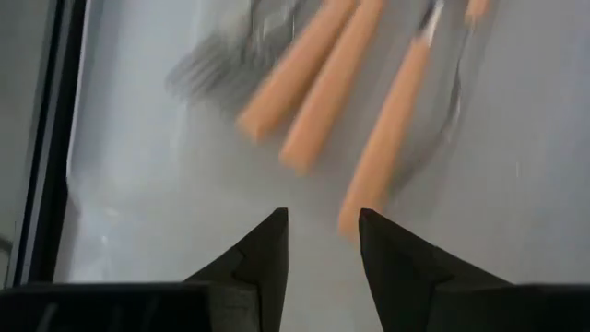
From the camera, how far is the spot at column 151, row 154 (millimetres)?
~202 millimetres
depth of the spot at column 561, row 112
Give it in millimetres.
~147 millimetres
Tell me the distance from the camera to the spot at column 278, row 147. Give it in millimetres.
~180 millimetres
